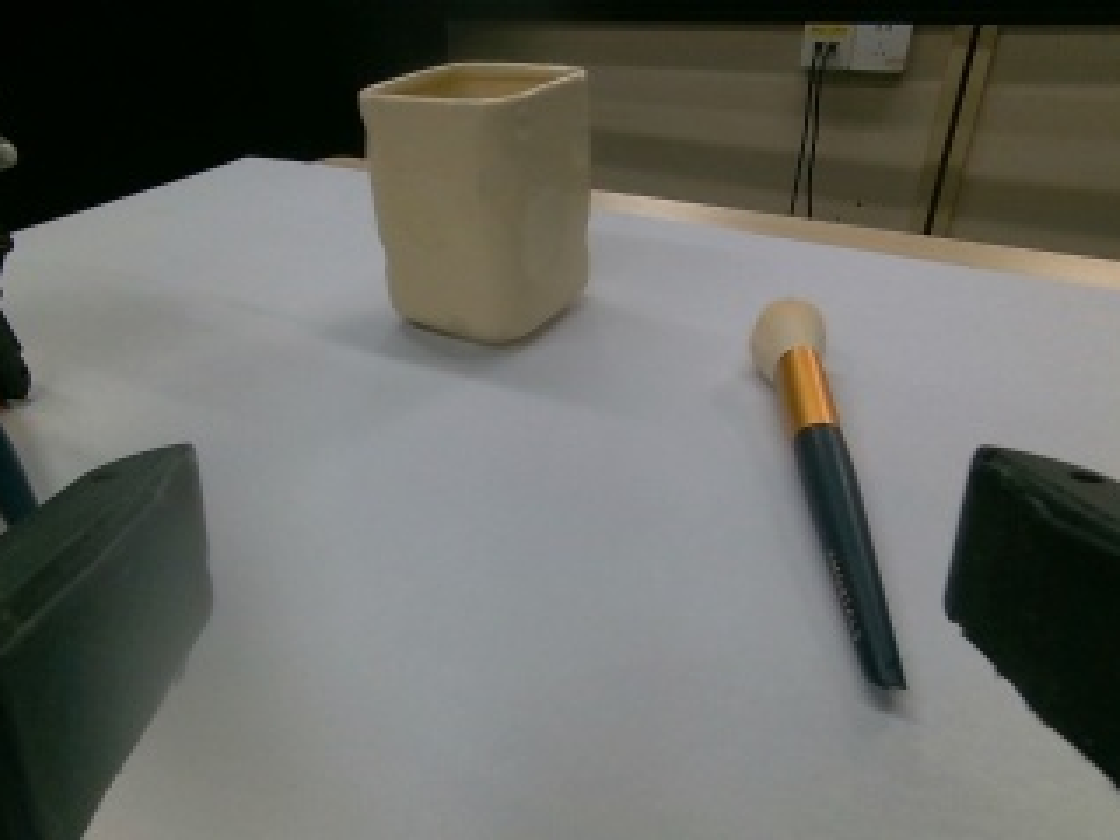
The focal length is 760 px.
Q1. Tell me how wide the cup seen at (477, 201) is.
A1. The cup seen at (477, 201) measures 9.6 centimetres across.

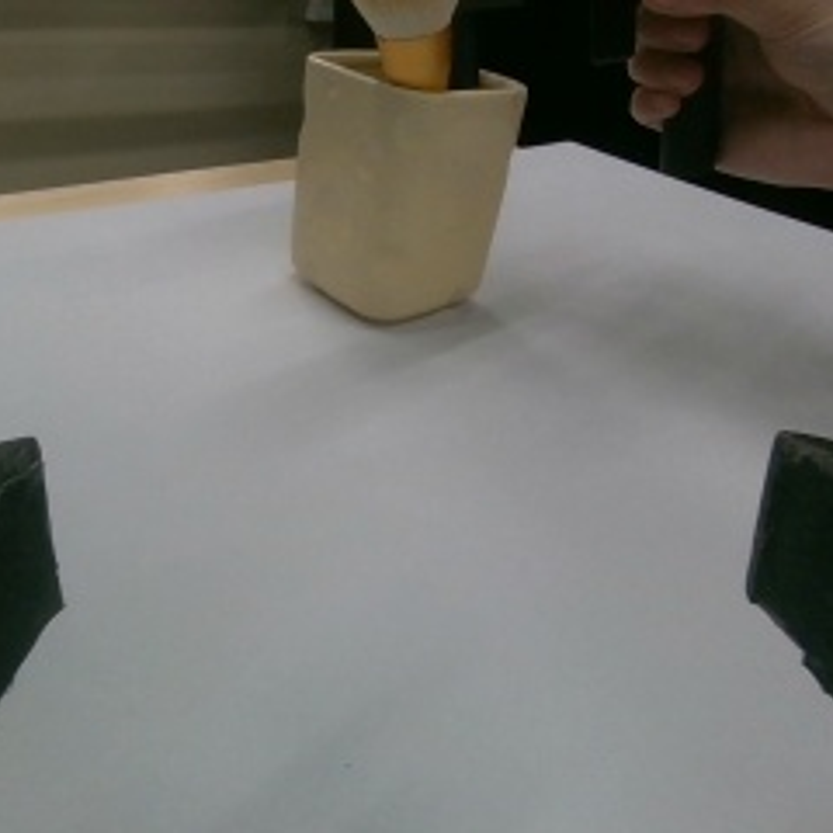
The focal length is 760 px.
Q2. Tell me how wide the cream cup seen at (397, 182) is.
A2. The cream cup seen at (397, 182) measures 9.5 centimetres across.

